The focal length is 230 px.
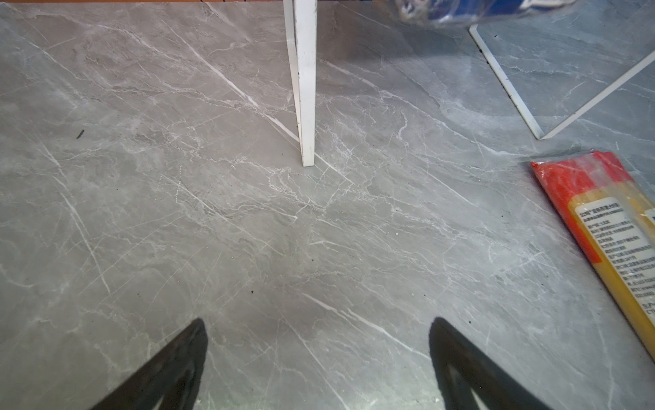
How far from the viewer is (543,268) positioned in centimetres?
21.3

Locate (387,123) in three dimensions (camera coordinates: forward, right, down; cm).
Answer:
(28.0, 8.3, -8.9)

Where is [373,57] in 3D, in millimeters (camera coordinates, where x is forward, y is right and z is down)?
(327, 77, -190)

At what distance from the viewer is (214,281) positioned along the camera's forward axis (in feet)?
0.665

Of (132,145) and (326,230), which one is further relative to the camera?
(132,145)

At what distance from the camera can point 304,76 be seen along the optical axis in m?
0.156

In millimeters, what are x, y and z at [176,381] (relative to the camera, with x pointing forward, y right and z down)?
(74, -46, 55)

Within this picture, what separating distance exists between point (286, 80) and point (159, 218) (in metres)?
0.214

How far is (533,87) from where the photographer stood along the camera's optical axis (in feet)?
1.027

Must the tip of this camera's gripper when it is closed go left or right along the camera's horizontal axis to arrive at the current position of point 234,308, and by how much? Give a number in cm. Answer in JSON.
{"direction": "left", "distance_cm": 7.1}

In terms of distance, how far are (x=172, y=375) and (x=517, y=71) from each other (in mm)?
469

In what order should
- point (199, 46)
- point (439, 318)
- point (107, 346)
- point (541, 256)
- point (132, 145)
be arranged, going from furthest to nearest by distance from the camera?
point (199, 46), point (132, 145), point (541, 256), point (107, 346), point (439, 318)

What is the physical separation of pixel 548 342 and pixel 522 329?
20 millimetres

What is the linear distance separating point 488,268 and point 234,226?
0.794 feet

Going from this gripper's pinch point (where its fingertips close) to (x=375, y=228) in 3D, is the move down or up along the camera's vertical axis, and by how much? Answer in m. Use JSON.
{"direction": "up", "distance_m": 0.026}

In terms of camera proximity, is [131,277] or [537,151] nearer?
[131,277]

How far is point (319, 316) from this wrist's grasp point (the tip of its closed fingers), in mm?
108

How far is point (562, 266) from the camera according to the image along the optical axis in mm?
214

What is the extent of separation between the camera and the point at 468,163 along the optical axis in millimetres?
260

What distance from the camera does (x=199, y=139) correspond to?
26.2cm

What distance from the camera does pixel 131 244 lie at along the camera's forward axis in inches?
8.39

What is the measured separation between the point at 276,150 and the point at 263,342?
17.6 centimetres

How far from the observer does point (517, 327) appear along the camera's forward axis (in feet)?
0.636

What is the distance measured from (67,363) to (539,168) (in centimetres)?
45.5

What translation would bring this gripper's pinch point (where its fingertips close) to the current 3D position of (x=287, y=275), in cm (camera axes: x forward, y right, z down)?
(11.2, -2.8, 1.2)

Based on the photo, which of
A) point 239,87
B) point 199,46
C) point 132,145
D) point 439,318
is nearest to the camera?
point 439,318

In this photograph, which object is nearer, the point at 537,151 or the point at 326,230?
the point at 326,230
